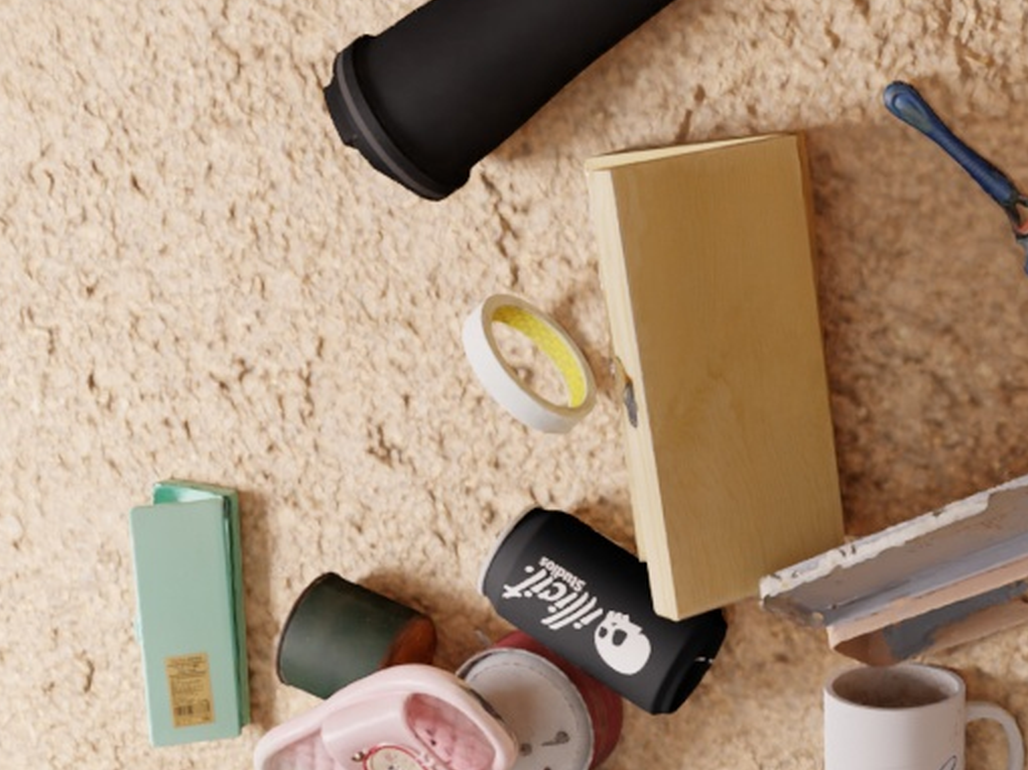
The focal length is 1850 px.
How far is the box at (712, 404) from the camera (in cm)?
106.2
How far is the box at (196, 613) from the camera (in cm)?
132.1
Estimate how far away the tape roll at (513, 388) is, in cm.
112.8
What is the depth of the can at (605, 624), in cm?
116.8
